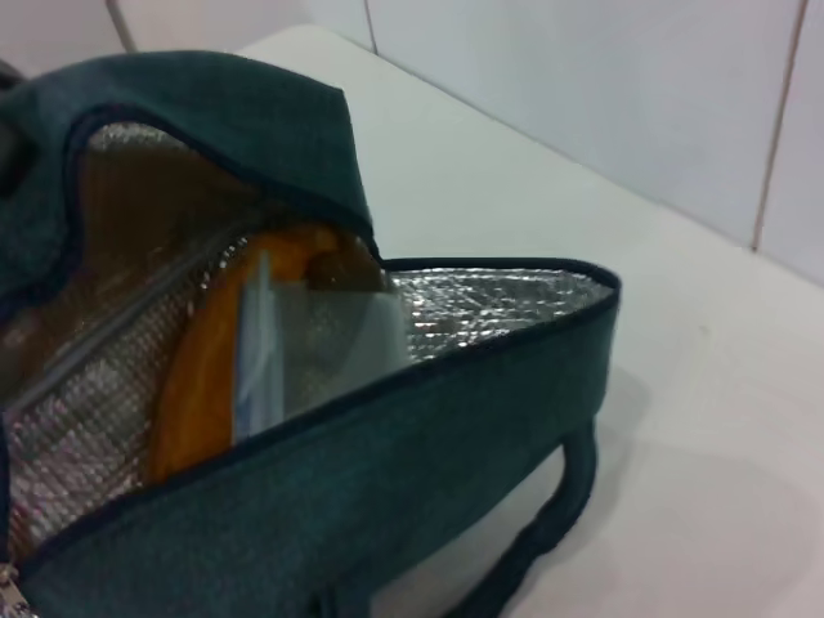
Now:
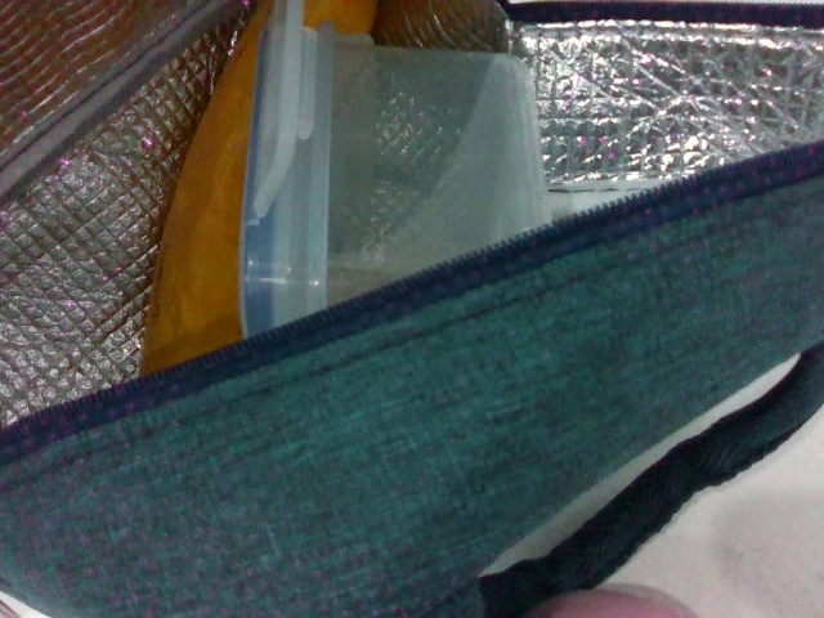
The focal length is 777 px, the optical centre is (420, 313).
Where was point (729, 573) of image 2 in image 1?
out of view
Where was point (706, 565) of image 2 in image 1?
out of view
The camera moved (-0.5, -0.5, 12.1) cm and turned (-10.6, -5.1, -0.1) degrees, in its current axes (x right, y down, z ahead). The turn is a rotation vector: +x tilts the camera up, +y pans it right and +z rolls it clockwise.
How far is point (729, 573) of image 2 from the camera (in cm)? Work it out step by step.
In image 1: out of view, so can't triangulate
Depth by eye ~ 24.5 cm
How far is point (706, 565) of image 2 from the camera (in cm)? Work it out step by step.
In image 1: out of view, so can't triangulate
Depth by eye ~ 24.7 cm
